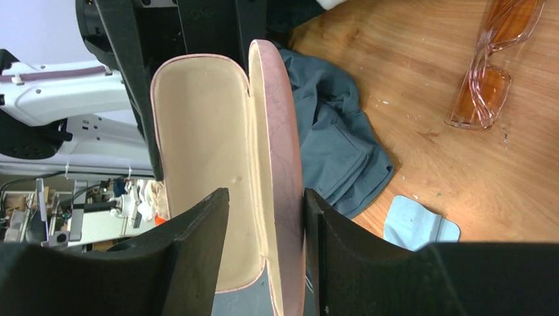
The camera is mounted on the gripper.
Seen from the wrist camera, the case is offset from the fingertips by 24 millimeters left.
The gap between the jaw tips and the cloth near (348, 167) is about 247 millimeters.
